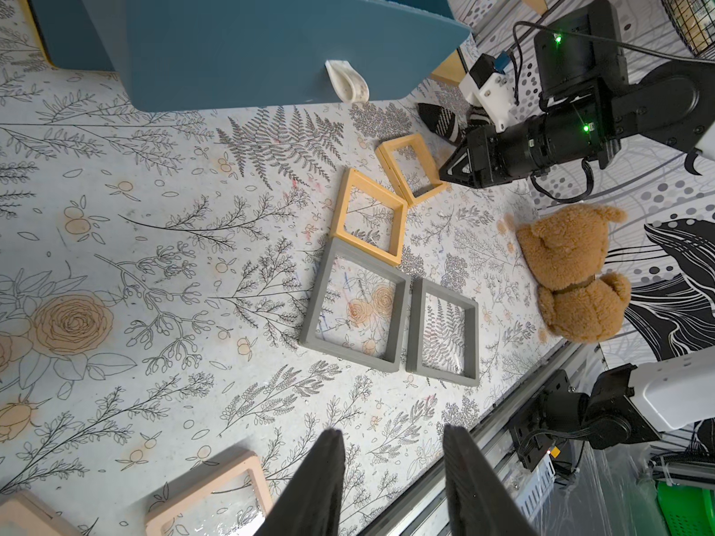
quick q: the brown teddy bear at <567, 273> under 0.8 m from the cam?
Yes.
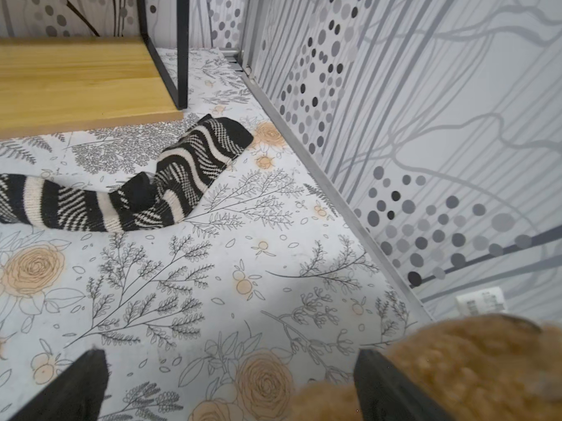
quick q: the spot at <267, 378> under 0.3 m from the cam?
Yes.
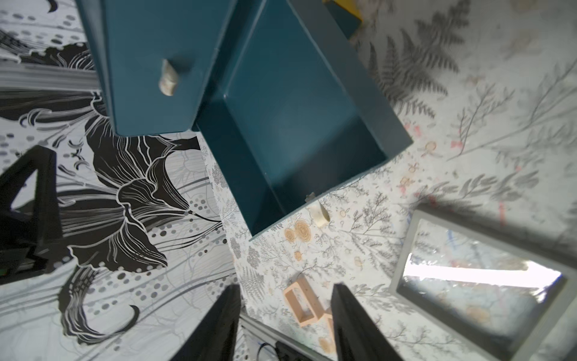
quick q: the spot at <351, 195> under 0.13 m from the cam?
No.
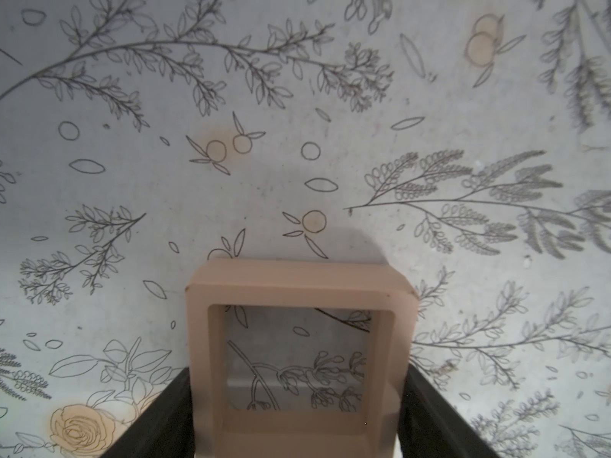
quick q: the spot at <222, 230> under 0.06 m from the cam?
No.
